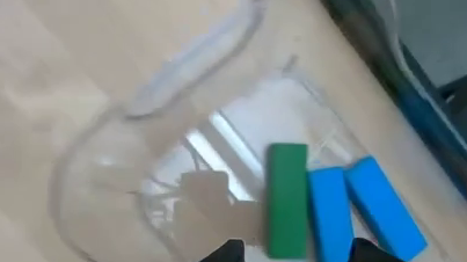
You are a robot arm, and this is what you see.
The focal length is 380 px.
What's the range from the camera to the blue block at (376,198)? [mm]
251
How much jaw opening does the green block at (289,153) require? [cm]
2.5
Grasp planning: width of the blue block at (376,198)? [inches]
1.0
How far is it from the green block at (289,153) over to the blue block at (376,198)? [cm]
6.7
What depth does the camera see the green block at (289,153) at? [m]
0.240
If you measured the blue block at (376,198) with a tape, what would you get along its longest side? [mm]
76
